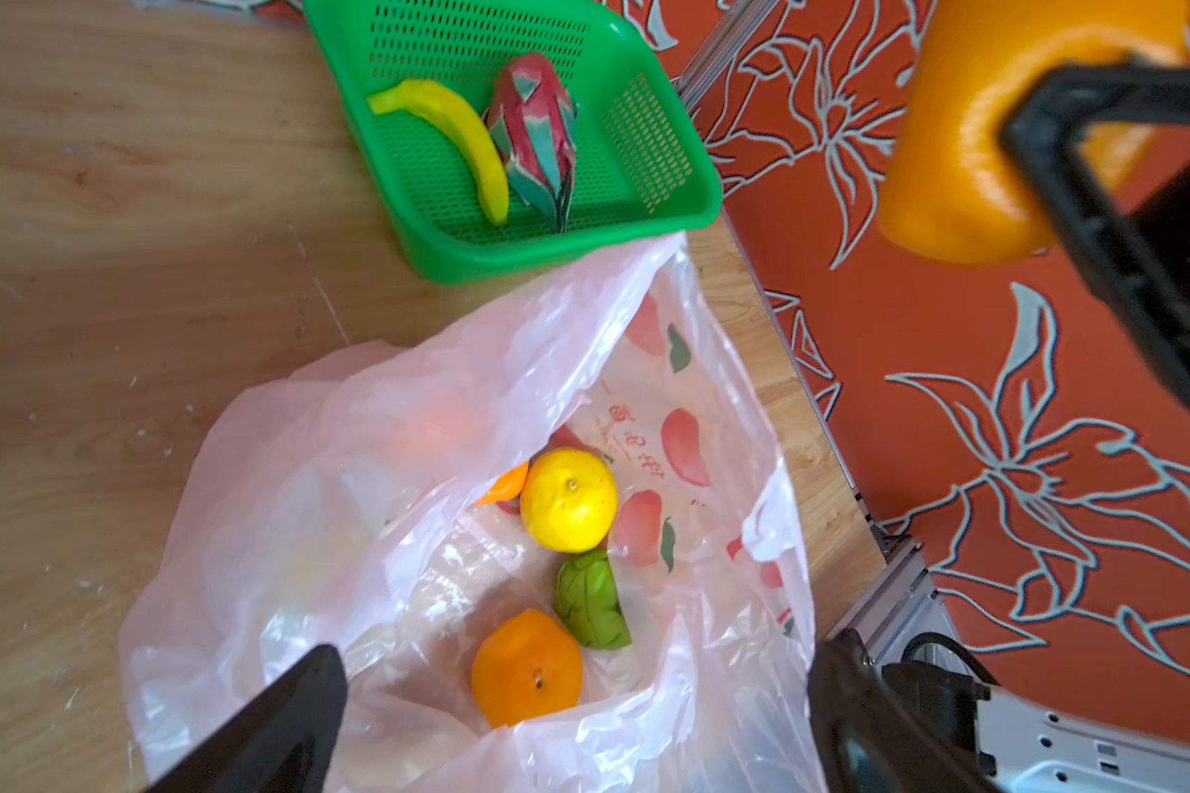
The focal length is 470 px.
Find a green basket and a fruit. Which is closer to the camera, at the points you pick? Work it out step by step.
Green basket: at (648, 183), depth ~ 56.4 cm
Fruit: at (528, 672), depth ~ 30.5 cm
Depths: 30.5 < 56.4
Closer: fruit
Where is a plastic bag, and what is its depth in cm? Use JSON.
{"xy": [698, 721], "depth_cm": 26.7}
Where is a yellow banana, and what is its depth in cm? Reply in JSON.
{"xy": [416, 96], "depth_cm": 44.2}
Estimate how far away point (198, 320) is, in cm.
31.9
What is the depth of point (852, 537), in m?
0.604
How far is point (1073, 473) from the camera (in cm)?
51.9
